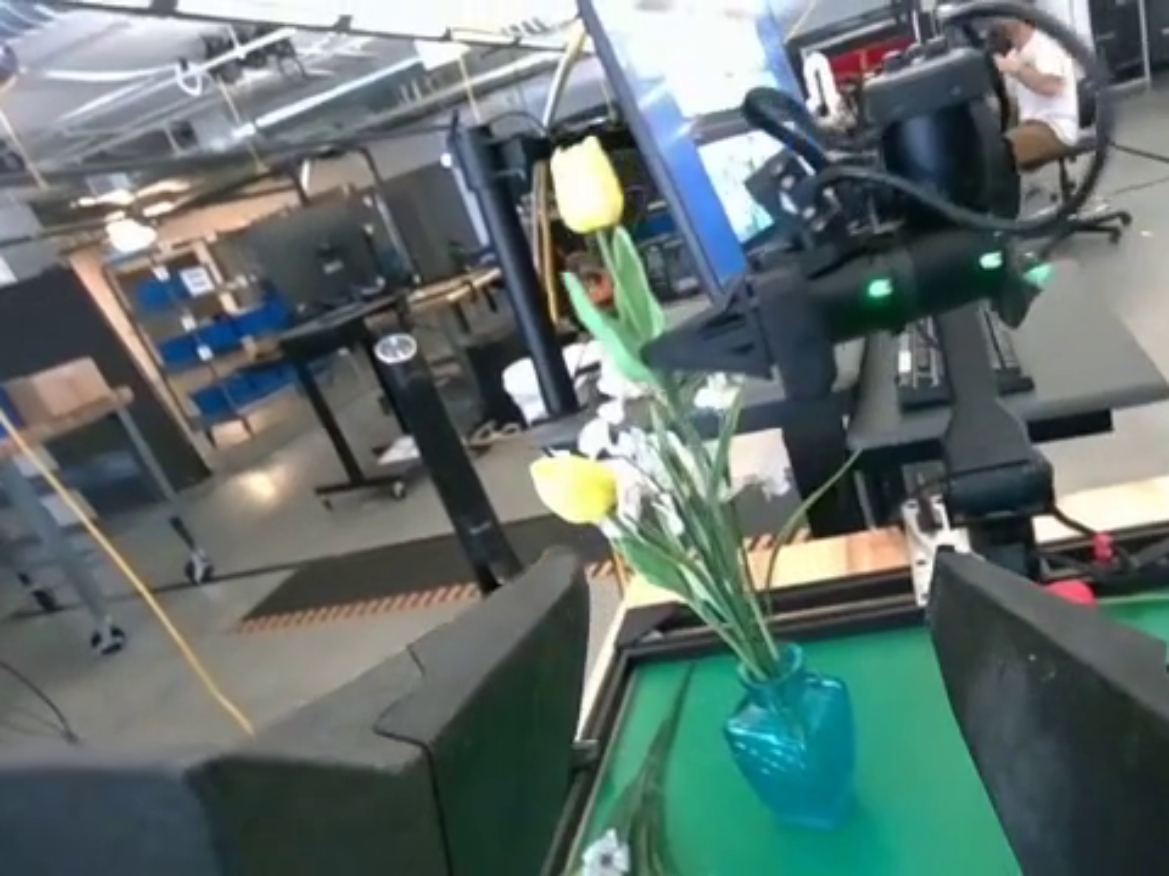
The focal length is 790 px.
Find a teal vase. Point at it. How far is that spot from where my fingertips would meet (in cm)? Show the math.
Where the fingertips would meet: pixel (766, 583), depth ≈ 11.0 cm
Teal vase: pixel (792, 721), depth ≈ 50.2 cm
Ahead = object depth − fingertip depth = 50.2 − 11.0 = 39.2 cm
Right of the fingertips ≈ 5.3 cm
Down from the fingertips ≈ 15.7 cm
Distance = √(ahead² + right² + down²) = √(39.2² + 5.3² + 15.7²) = 42.6 cm
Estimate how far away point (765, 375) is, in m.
0.443
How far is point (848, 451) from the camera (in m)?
0.969
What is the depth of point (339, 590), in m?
3.249
